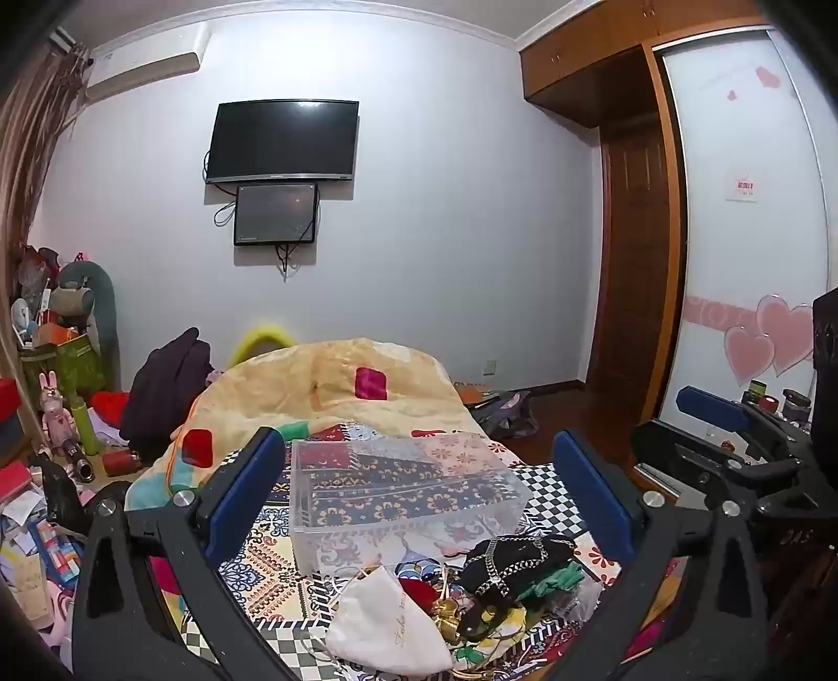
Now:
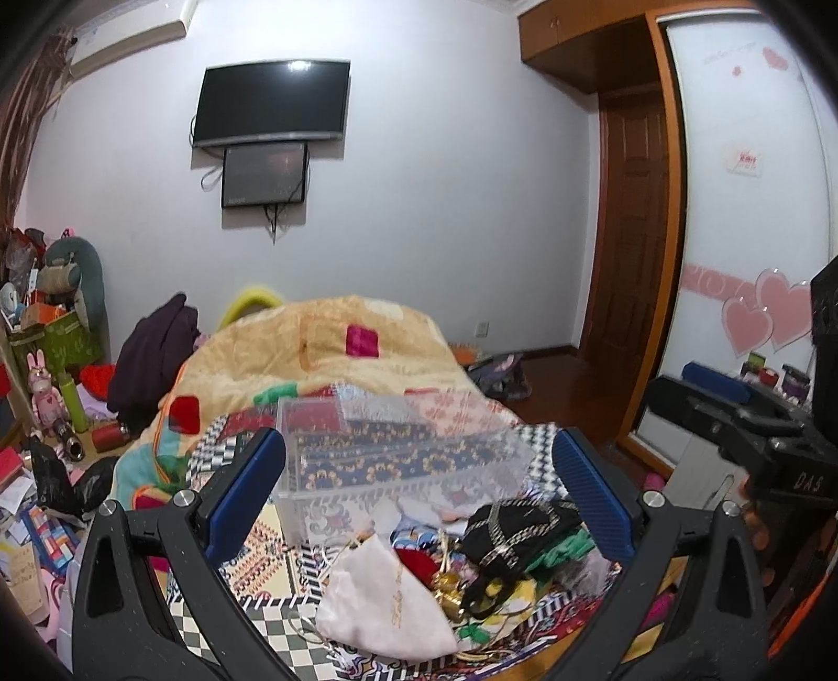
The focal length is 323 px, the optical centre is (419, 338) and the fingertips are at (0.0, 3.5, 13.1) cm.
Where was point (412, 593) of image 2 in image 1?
[414, 617]
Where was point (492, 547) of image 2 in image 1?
[487, 578]
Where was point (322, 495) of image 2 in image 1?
[333, 530]
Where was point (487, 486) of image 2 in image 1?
[487, 523]
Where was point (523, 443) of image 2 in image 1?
[522, 483]
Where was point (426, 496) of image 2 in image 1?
[429, 532]
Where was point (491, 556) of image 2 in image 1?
[486, 586]
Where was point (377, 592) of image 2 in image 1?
[382, 616]
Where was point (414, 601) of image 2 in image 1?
[415, 624]
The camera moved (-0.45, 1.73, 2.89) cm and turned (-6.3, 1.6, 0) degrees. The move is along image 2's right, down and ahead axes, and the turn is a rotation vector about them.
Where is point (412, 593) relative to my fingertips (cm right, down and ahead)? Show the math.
In image 1: (414, 617)
Lens distortion: too large to triangulate
Depth ≈ 16.8 cm
Right of the camera ≈ -0.5 cm
Down from the camera ≈ 17.3 cm
From the fingertips = (right, down, depth) - fingertips = (-0.5, 17.3, 16.8) - (0.0, 3.5, 13.1) = (-0.5, 13.8, 3.7) cm
Between the fingers? no
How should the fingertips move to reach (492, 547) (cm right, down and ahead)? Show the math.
In image 1: (487, 578)
Lens distortion: too large to triangulate
Depth ≈ 19.9 cm
Right of the camera ≈ 5.4 cm
Down from the camera ≈ 15.6 cm
From the fingertips = (right, down, depth) - fingertips = (5.4, 15.6, 19.9) - (0.0, 3.5, 13.1) = (5.4, 12.1, 6.8) cm
Between the fingers? no
